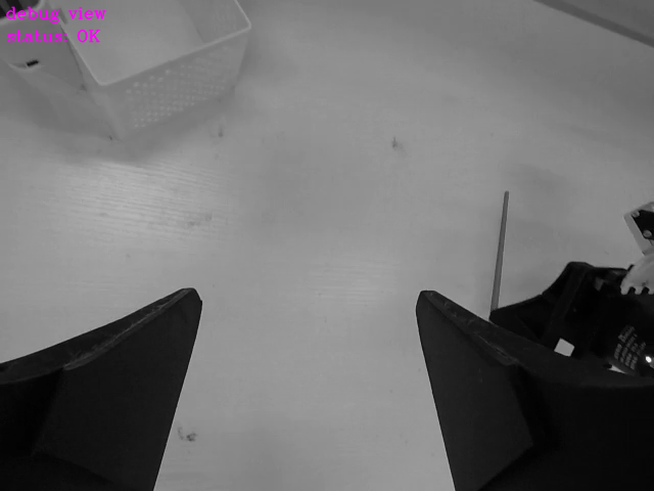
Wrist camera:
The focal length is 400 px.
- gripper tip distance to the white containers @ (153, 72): 21.4 centimetres
